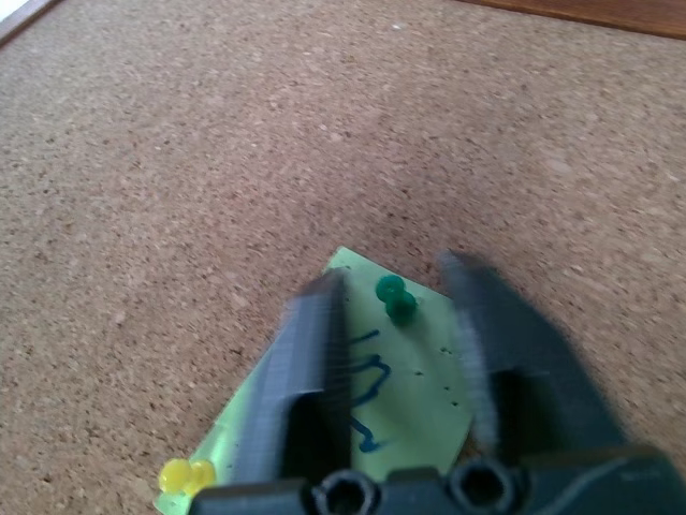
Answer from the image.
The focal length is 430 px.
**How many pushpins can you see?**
I can see two pushpins.

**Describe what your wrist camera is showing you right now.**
I'm looking at a brown cork board with a wooden frame partly visible along its edges. A light green piece of paper with dark handwriting is on the board, along with a green pushpin and a yellow one. My two dark gripper fingers reach in from the bottom, on either side of the green pin and covering part of the paper.

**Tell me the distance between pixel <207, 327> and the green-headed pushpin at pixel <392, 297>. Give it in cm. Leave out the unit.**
5.3

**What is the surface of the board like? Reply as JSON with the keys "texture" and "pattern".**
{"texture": "grainy, like cork", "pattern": "speckled with small dark and light flecks"}

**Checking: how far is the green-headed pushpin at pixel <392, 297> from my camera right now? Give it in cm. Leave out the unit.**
10.8

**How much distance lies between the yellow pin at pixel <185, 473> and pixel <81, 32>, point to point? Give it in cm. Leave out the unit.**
22.2

